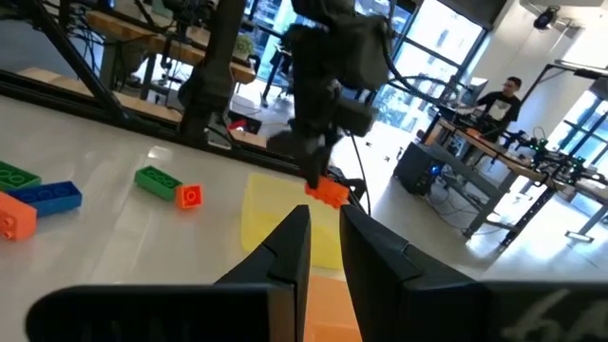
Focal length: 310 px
Suppose a cable pulls the orange block at x=17, y=214 and the green block at x=153, y=180 toward the lens at the same speed. Does the orange block at x=17, y=214 arrive first? Yes
If the orange block at x=17, y=214 stays put and the green block at x=153, y=180 is nudged so they touch, which way is the green block at x=153, y=180 nudged, left or right, as the camera sees it? Left
If you numbered the green block at x=153, y=180 and the orange block at x=17, y=214 from right to left, which would get number 1: the orange block at x=17, y=214 or the green block at x=153, y=180? The green block
Would the orange block at x=17, y=214 need a longer hook than the green block at x=153, y=180 to pull it in to the camera? No
